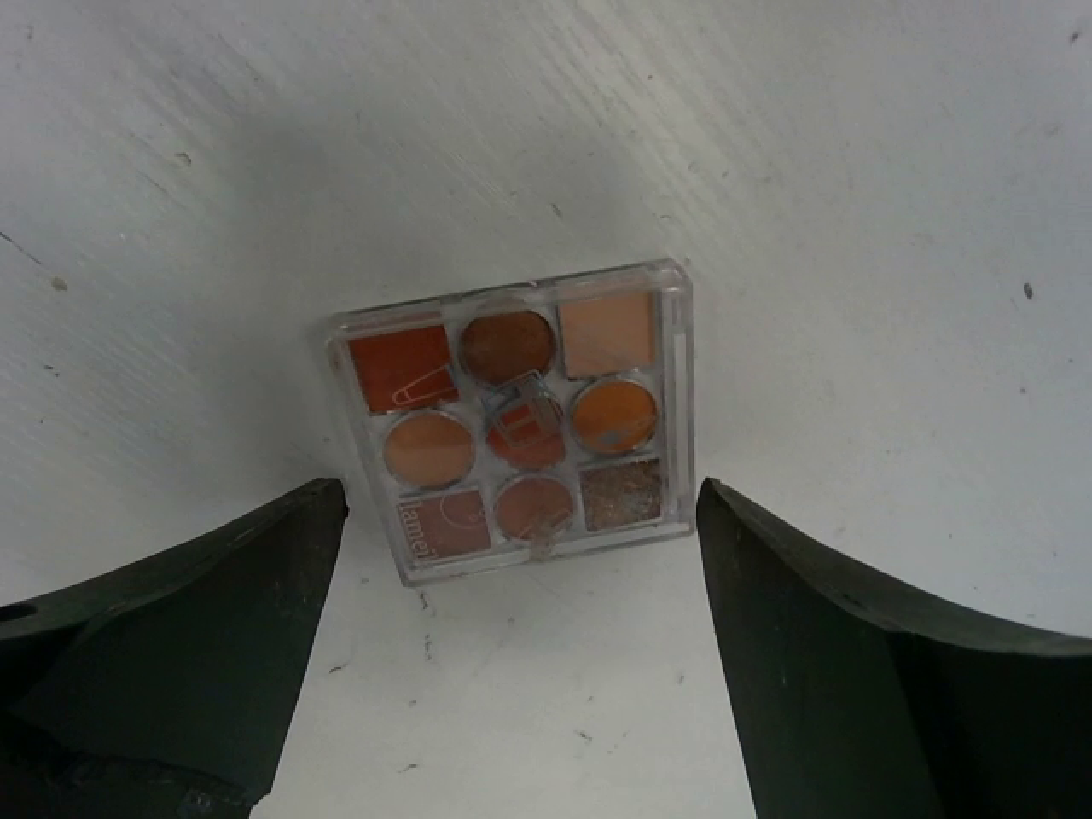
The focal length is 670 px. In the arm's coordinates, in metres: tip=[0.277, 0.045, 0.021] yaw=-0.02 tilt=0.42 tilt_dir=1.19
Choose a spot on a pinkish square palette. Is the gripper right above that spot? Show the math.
Pinkish square palette: pixel (511, 418)
Going straight down, the gripper lands at: (514, 477)
Gap right in the image ≈ -0.001 m
Gap up in the image ≈ 0.017 m
Image right, in the arm's axes = (cos(yaw), sin(yaw)) = (cos(-0.02), sin(-0.02)) = (1.000, -0.020)
Image up, in the arm's axes = (-sin(yaw), cos(yaw)) = (0.020, 1.000)
Move = gap right × image right + gap up × image up = -0.001 × (1.000, -0.020) + 0.017 × (0.020, 1.000) = (-0.001, 0.017) m
Target = tip + move = (0.277, 0.045) + (-0.001, 0.017) = (0.276, 0.062) m
Distance to move = √((-0.001)² + 0.017²) = 0.017 m
Lined up (within 0.02 m)? 0.017 < 0.02, so yes
